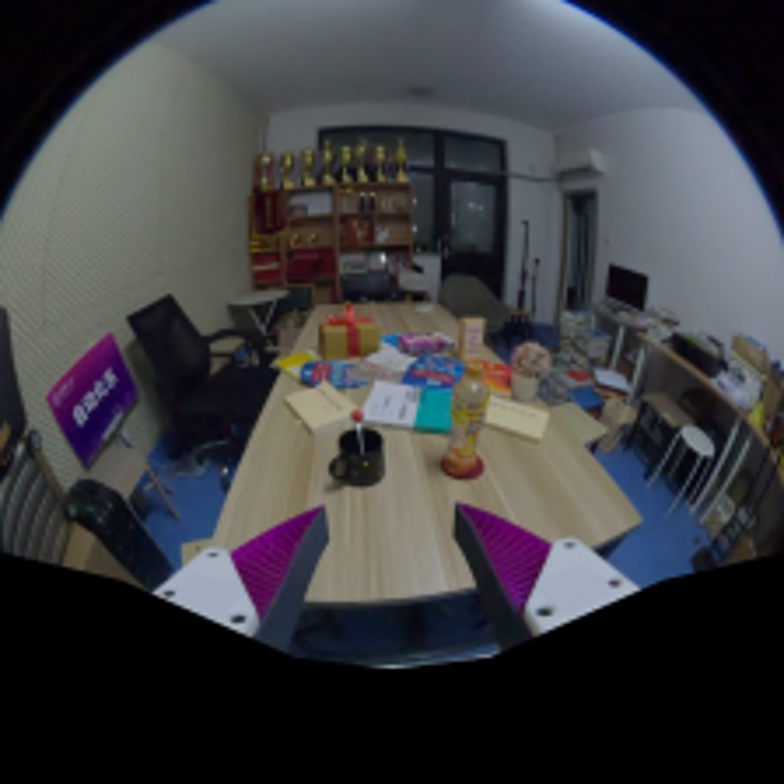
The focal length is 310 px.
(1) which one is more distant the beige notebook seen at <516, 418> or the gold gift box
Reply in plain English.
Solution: The gold gift box.
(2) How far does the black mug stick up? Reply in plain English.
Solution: I'd say 75 millimetres.
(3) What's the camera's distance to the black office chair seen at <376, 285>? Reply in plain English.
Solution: The depth is 2505 millimetres.
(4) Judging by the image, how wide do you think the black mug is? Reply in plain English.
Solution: I'd estimate 82 millimetres.
